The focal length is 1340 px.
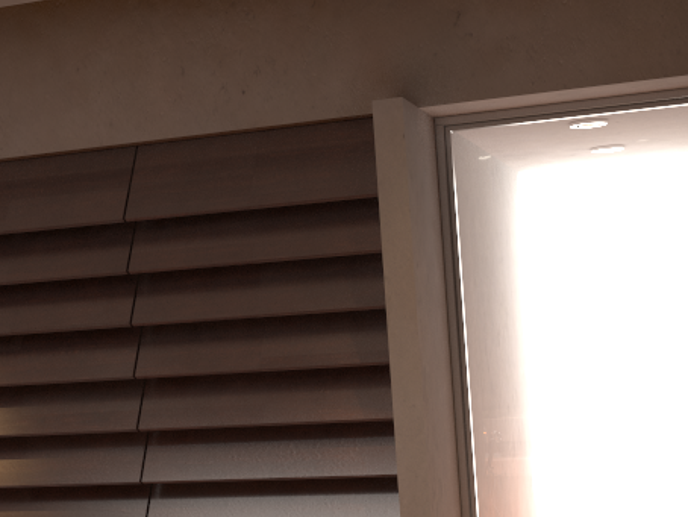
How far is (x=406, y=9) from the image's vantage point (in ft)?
15.2

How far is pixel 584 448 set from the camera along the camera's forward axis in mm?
4714

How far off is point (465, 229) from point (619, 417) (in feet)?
2.77

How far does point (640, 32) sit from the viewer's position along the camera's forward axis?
175 inches

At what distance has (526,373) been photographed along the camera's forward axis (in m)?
4.78

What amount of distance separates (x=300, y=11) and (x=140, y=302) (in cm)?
118

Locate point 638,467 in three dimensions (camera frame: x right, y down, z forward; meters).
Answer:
(1.01, 0.72, 4.66)

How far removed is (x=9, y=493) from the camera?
5.00 m

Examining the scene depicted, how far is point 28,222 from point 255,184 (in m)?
0.89

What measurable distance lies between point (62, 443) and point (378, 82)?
176cm

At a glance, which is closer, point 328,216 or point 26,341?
point 328,216

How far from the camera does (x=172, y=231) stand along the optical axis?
485 centimetres

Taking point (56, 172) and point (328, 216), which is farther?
point (56, 172)

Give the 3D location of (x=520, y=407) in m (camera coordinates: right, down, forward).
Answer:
(0.62, 0.53, 4.78)

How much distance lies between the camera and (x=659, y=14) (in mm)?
4422

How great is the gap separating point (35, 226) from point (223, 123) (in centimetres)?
80

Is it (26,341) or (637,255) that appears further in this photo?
(26,341)

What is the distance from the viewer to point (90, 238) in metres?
4.93

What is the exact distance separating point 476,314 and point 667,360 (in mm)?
669

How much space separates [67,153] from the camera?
16.6 ft

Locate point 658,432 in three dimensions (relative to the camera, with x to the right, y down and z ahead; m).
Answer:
(1.07, 0.60, 4.65)
